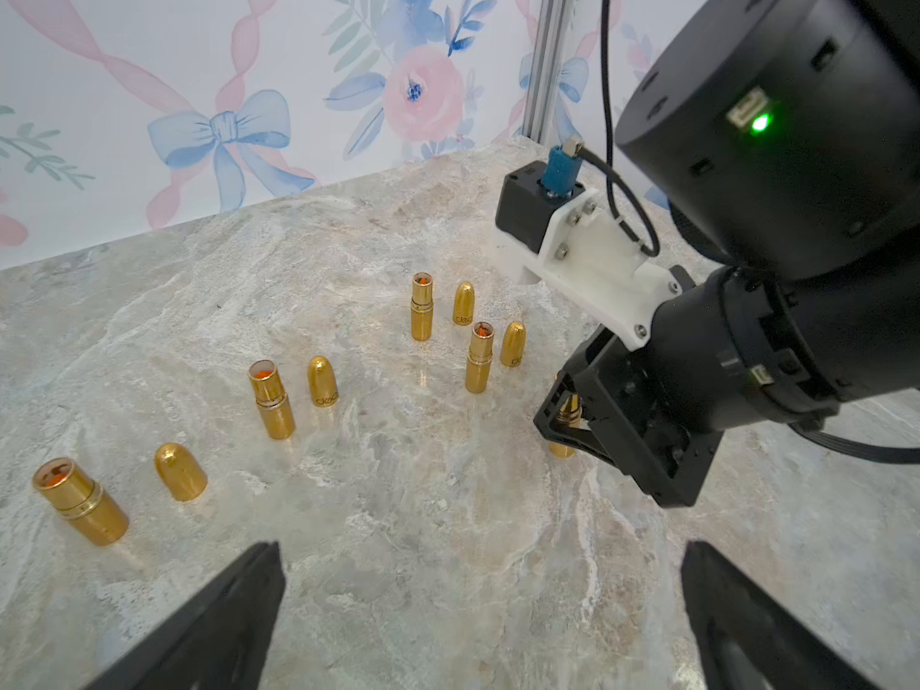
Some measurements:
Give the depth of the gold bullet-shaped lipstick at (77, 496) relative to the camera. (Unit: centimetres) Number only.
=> 21.4
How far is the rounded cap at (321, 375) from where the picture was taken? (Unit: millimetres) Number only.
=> 307
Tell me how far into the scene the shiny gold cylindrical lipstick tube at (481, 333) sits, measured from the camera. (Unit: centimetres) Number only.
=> 32.0
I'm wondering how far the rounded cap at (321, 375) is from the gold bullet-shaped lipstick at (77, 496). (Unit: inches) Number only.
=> 5.4
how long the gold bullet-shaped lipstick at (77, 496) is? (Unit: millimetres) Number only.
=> 58
